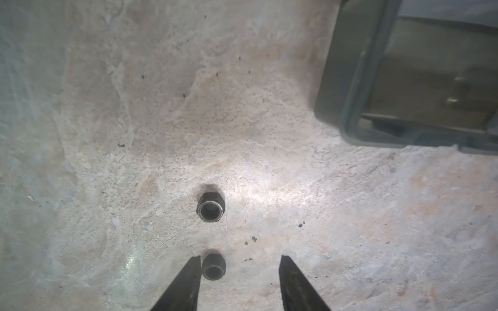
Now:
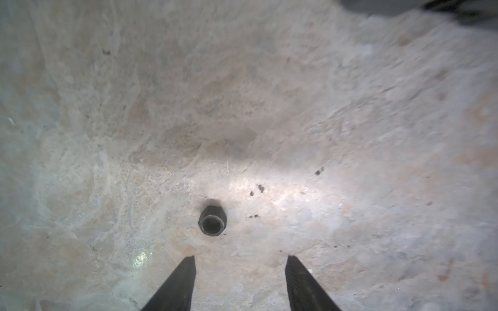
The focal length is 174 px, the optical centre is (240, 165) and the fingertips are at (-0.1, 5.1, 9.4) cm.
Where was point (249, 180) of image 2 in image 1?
[244, 233]
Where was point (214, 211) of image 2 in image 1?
[215, 260]
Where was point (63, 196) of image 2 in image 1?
[77, 254]
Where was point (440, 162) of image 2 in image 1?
[394, 214]
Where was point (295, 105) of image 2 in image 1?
[281, 179]
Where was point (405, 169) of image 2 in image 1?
[368, 220]
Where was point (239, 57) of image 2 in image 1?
[235, 147]
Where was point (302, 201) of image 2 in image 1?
[288, 246]
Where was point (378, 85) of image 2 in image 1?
[345, 164]
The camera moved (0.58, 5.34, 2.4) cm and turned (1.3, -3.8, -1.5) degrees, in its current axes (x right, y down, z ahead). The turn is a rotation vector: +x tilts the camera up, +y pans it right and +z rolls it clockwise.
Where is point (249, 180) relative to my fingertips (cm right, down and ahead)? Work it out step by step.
Same point in image 1: (244, 233)
Lens distortion: small
Corrected for the turn = (244, 233) rotated by (-1.3, 3.8, 1.5) degrees = (254, 238)
Disparity in y = 238 − 180 = 58 px
Pixels from centre = 238 − 165 = 73 px
Depth = (focal length × move down − pixels from centre × move ahead) ÷ disparity = (174 × 5.34 − 73 × 2.4) ÷ 58 = (929.16 − 175.2) ÷ 58 = 753.96 ÷ 58 = 13.0 cm
Right of the camera = (x − centre x) × depth ÷ focal length = (249 − 240) × 13.0 ÷ 174 = 0.7 cm
Down from the camera = (y − centre y) × depth ÷ focal length = (180 − 165) × 13.0 ÷ 174 = 1.1 cm
Offset = (right, down, depth) − fingertips = (0.7, 1.1, 13.0) − (-0.1, 5.1, 9.4) = (0.8, -4.0, 3.6) cm
Is that point where the fingertips would close? no
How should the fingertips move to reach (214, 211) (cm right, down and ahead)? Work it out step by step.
Same point in image 1: (215, 260)
Lens distortion: small, but non-square pixels can throw off triangulation
Estimated depth ≈ 14.2 cm
Right of the camera ≈ -2.1 cm
Down from the camera ≈ 3.5 cm
Offset = (right, down, depth) − fingertips = (-2.1, 3.5, 14.2) − (-0.1, 5.1, 9.4) = (-2.0, -1.6, 4.8) cm
Is that point where the fingertips would close? no
